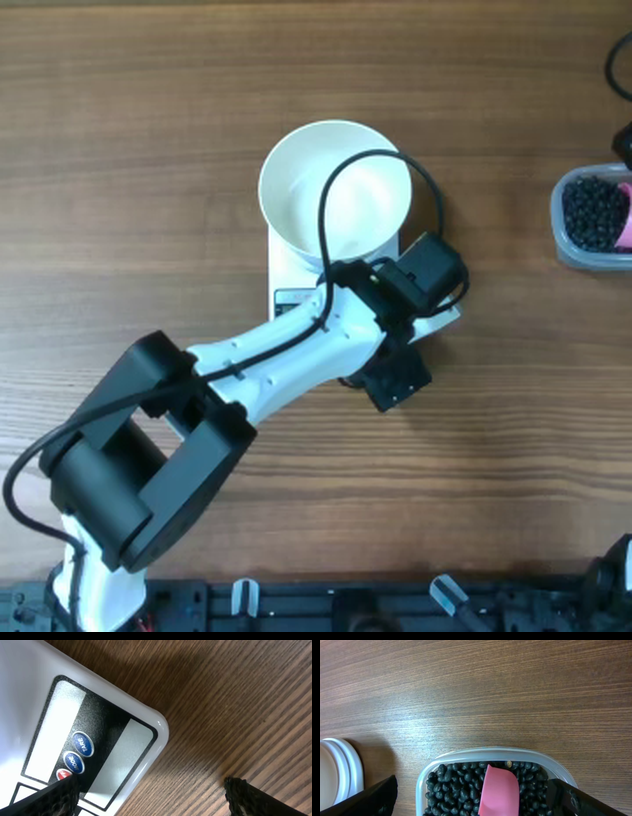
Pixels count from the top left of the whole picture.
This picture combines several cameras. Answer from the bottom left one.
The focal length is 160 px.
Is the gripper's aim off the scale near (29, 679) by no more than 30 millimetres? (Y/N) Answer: N
